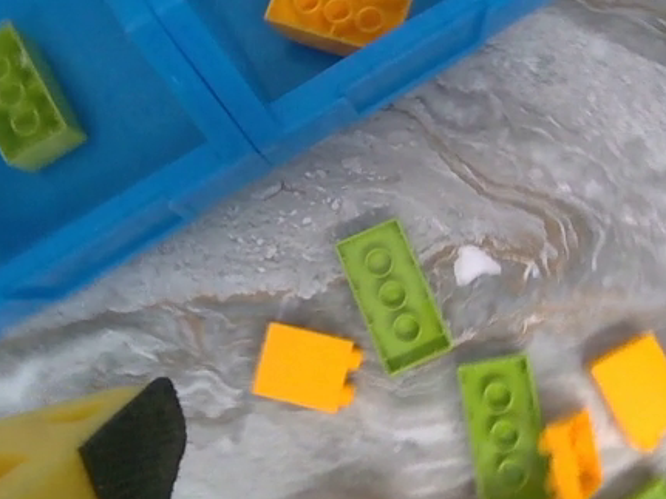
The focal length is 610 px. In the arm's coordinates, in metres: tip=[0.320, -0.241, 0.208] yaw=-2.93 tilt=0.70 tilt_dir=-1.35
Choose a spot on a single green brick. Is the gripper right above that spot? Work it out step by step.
Single green brick: at (14, 98)
Spot straight below the gripper: (435, 371)
Gap right in the image ≈ -0.200 m
Gap up in the image ≈ 0.126 m
Image right, in the arm's axes = (cos(yaw), sin(yaw)) = (cos(-2.93), sin(-2.93)) = (-0.978, -0.210)
Image up, in the arm's axes = (-sin(yaw), cos(yaw)) = (0.210, -0.978)
Move = gap right · image right + gap up · image up = -0.200 · (-0.978, -0.210) + 0.126 · (0.210, -0.978) = (0.222, -0.081) m
Target = tip + move = (0.320, -0.241) + (0.222, -0.081) = (0.542, -0.322) m
Distance to move = √(0.222² + (-0.081)²) = 0.236 m
Lined up (within 0.02 m)? 0.236 ≥ 0.02, so no
